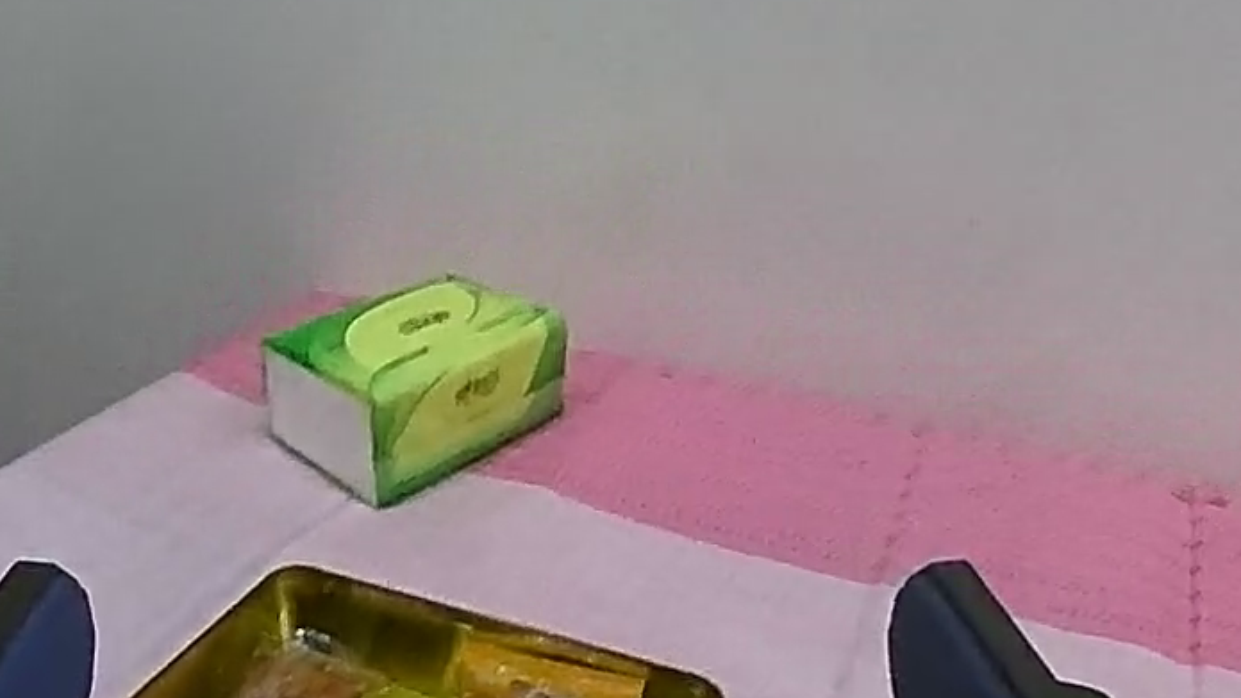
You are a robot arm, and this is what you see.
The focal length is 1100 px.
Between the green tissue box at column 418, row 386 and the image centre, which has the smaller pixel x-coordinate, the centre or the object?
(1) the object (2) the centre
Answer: 1
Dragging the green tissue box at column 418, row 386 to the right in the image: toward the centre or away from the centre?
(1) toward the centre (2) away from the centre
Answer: 1
